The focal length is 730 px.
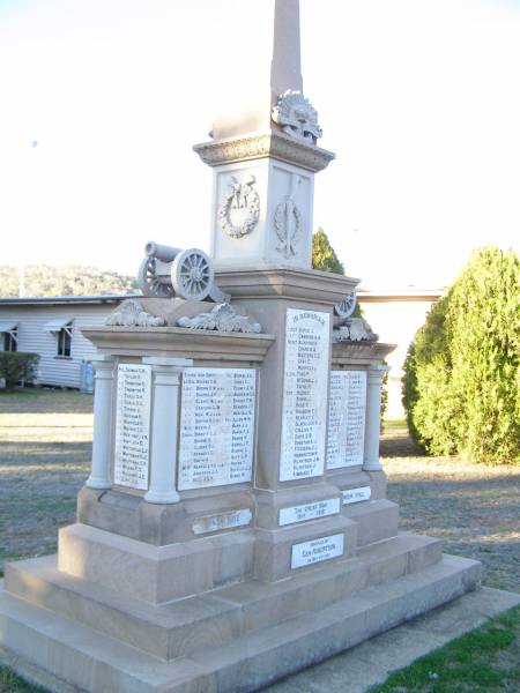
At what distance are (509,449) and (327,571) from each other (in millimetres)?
9973

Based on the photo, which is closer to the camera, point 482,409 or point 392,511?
point 392,511

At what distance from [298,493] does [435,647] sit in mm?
1430

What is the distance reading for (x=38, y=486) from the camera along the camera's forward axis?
1029cm

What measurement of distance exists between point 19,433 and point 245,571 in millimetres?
11822

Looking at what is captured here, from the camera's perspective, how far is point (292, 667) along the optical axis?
179 inches

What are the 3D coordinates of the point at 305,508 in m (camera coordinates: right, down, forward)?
(0.35, 1.23, 5.56)

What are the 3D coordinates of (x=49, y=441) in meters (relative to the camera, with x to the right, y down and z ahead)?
(-4.26, 1.93, 14.80)

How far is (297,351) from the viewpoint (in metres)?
5.59

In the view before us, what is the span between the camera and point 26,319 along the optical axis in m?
32.0

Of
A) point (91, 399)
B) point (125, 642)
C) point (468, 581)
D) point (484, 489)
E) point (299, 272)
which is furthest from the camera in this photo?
point (91, 399)

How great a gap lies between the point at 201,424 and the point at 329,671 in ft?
5.90

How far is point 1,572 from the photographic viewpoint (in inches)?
248

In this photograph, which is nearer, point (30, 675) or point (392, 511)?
point (30, 675)

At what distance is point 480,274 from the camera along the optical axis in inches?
580

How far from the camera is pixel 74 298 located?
29.2 m

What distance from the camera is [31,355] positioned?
1072 inches

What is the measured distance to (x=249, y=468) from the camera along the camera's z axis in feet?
18.0

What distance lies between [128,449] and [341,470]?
225 cm

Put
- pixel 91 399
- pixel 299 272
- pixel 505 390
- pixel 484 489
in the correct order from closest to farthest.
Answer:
pixel 299 272 < pixel 484 489 < pixel 505 390 < pixel 91 399

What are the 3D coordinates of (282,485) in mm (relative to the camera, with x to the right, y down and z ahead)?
(169, 1044, 5488)

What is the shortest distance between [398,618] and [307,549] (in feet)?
2.90

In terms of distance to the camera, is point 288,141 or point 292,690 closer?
point 292,690
